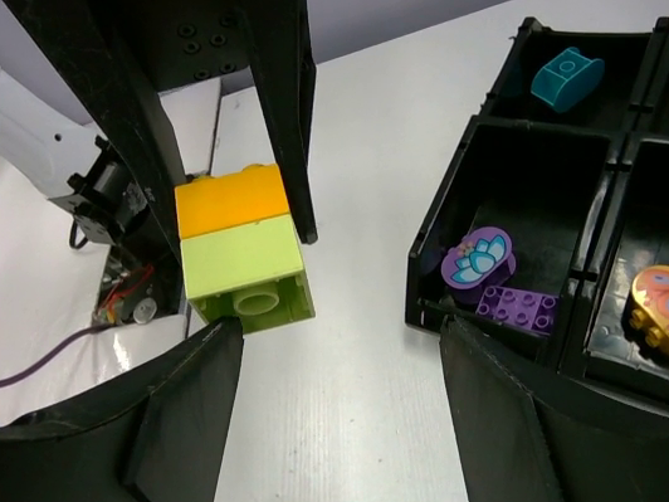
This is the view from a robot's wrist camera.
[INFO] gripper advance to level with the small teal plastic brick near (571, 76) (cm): 34.8
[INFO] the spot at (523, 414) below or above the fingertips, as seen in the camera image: below
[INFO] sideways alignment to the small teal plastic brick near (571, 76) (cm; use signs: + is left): -21.5
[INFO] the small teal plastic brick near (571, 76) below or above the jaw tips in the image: above
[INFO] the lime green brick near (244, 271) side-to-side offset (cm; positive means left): 2.5
